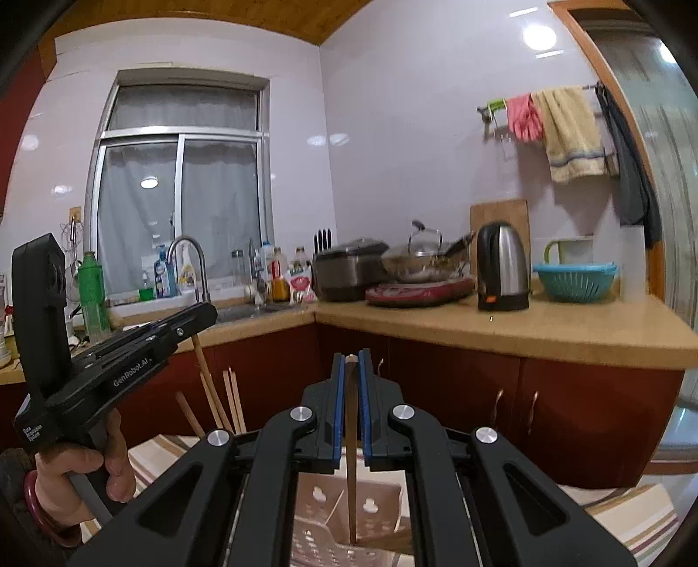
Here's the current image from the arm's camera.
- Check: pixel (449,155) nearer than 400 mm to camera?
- no
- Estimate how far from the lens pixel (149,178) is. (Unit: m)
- 1.119 m.
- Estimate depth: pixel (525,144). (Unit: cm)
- Its depth is about 74.3 cm.
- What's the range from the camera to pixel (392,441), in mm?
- Around 72 mm.
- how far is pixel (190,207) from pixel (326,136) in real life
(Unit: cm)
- They're about 103.6 cm apart.
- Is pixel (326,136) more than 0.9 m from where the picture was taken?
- yes
